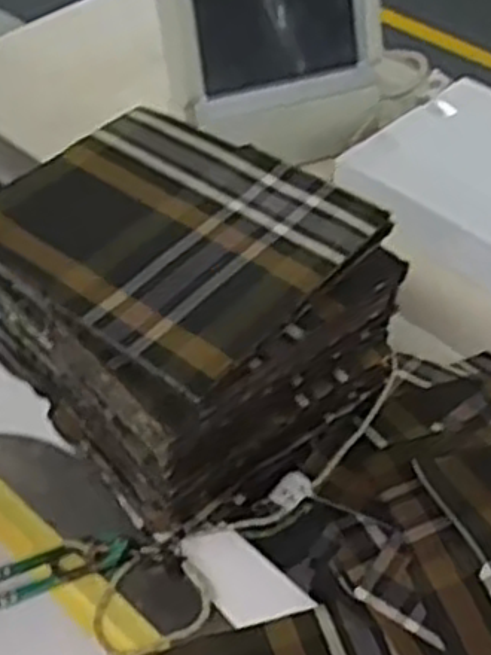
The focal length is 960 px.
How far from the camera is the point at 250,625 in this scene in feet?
1.494

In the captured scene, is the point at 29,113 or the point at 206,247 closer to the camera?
the point at 206,247

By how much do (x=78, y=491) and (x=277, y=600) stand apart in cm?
12.7

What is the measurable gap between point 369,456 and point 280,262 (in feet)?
0.421

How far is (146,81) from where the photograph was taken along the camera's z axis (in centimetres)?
82.9

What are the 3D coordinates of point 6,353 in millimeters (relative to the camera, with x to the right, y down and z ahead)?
(-138, 15, 547)

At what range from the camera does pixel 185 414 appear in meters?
0.410

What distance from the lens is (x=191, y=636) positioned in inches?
17.69

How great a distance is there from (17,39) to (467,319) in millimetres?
536

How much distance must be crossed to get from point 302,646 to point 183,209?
0.728 ft

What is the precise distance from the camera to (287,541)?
49.3cm

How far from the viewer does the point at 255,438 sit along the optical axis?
0.475 meters

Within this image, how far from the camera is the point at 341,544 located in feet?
1.602

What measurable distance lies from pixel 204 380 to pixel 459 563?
0.518ft

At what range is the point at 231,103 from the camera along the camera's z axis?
0.767 m

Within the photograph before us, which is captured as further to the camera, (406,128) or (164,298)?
(406,128)

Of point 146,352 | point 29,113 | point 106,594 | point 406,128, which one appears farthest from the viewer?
point 29,113

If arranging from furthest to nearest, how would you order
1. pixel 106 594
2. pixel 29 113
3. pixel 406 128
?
pixel 29 113 → pixel 406 128 → pixel 106 594

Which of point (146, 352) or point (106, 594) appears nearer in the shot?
point (146, 352)

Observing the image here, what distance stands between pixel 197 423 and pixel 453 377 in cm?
21.8

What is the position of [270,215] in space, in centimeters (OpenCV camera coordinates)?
(1.2, -5.6, 48.4)

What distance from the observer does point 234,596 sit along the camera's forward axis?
1.530 ft

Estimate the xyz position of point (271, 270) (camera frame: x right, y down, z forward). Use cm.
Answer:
(1.2, -2.7, 45.5)
